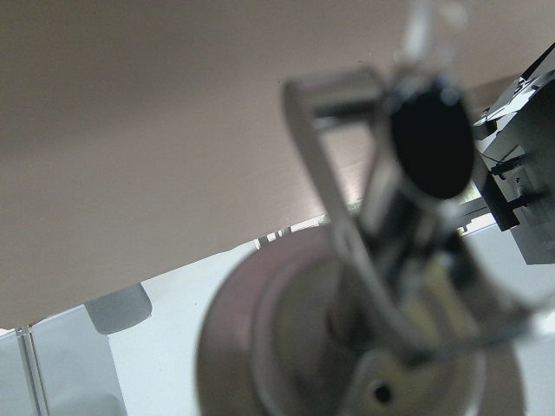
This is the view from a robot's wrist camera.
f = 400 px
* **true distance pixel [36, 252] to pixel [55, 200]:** 192 mm
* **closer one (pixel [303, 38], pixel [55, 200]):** pixel [303, 38]
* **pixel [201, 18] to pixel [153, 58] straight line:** 51 mm
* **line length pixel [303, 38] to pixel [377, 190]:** 278 mm
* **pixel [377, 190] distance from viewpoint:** 130 mm
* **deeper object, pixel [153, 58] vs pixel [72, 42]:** pixel [153, 58]
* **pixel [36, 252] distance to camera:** 618 mm
